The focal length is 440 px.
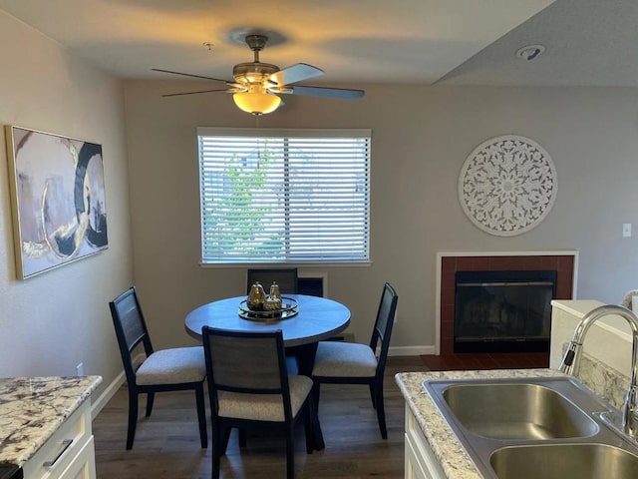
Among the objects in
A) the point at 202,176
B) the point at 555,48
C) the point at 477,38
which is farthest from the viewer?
the point at 202,176

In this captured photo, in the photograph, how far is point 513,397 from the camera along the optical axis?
157cm

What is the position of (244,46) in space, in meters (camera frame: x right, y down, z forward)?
(-0.46, -1.19, 2.73)

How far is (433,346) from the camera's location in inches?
163

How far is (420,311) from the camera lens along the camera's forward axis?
4.10m

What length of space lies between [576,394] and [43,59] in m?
3.04

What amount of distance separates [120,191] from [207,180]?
0.71 metres

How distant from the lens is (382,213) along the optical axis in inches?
156

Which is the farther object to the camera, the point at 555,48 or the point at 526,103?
the point at 526,103

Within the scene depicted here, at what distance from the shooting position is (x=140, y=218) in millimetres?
3812

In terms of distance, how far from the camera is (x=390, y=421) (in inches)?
117

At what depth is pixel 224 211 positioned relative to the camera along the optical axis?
12.8ft

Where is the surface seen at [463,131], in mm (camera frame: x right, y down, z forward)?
(1280, -961, 3932)

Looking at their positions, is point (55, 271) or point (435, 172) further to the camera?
point (435, 172)

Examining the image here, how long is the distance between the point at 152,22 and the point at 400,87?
2.22 metres

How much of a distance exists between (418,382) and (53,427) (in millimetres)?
1221

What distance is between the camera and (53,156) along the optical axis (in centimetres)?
253

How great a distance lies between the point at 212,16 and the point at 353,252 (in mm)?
2339

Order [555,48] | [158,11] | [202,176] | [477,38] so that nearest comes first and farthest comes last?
[158,11], [477,38], [555,48], [202,176]

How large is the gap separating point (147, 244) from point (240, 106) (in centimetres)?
189

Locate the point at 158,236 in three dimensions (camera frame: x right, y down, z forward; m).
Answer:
(-1.40, -0.03, 3.85)

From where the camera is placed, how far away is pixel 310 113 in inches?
150

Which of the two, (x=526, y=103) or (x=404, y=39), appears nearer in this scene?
(x=404, y=39)
